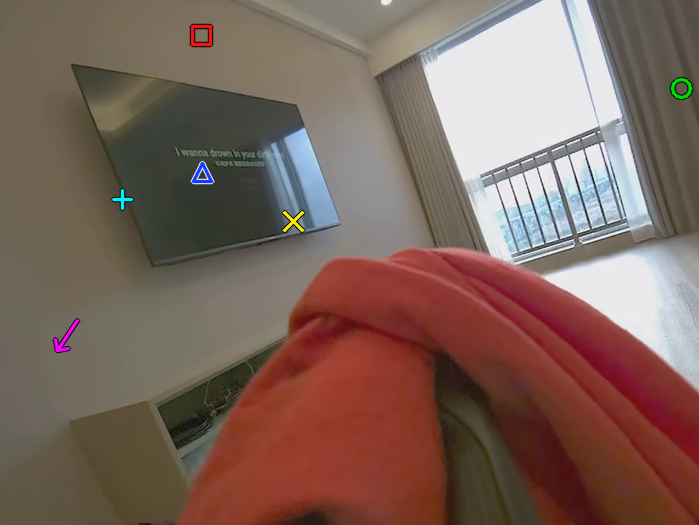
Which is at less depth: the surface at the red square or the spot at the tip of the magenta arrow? the spot at the tip of the magenta arrow
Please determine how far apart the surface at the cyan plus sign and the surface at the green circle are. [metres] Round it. about 3.2 m
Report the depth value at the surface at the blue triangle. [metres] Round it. about 1.9 m
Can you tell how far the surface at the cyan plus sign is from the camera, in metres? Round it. about 1.7 m
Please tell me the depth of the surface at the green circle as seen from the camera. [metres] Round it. about 2.7 m
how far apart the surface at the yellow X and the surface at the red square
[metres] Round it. about 1.0 m
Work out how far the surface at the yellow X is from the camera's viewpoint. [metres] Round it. about 2.3 m
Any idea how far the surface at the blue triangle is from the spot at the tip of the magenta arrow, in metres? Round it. about 0.8 m
